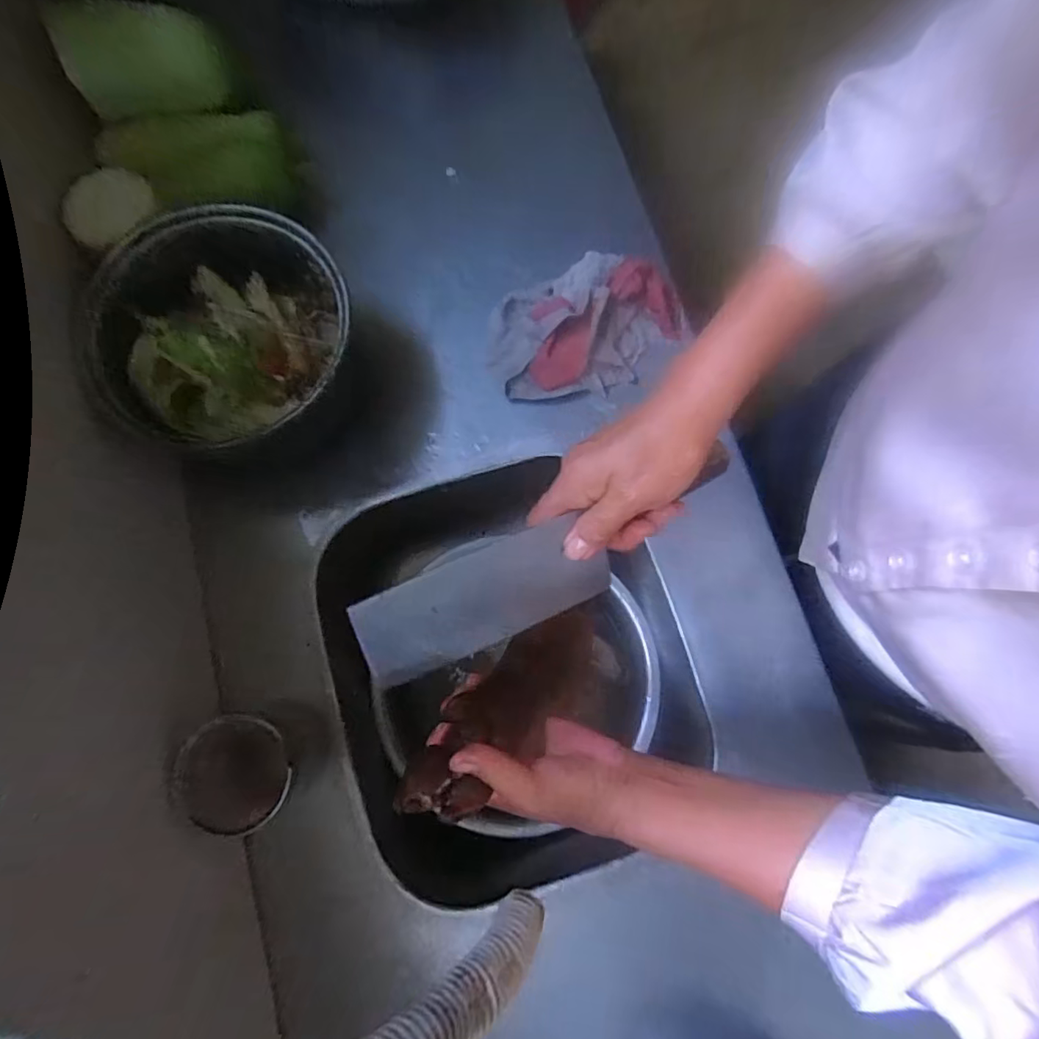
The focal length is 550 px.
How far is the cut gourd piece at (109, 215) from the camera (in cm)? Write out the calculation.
Endpoints: (69, 233), (141, 176)
Actual size ≈ 8.1 cm
Size in pixels = √((141 - 69)² + (233 - 176)²) = 92 px
Depth = focal length · actual size / size in pixels = 550 · 8.1 / 92 = 48.4 cm
